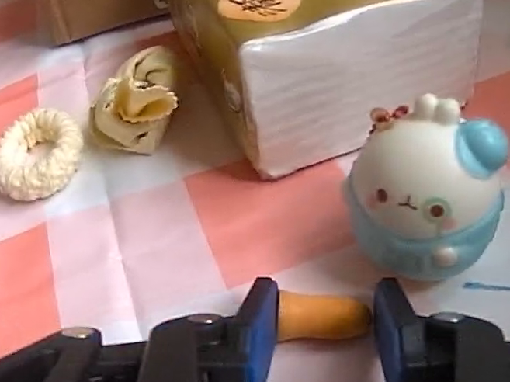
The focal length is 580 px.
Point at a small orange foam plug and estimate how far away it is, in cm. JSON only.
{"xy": [327, 315], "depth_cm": 15.6}
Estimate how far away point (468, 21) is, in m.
0.207
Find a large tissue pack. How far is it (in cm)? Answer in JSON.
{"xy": [327, 38], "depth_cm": 18.3}
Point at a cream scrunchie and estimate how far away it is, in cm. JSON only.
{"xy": [38, 156], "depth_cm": 21.9}
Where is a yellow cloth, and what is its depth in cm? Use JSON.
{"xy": [137, 108], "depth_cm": 19.9}
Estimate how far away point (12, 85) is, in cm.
27.0
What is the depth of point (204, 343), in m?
0.104
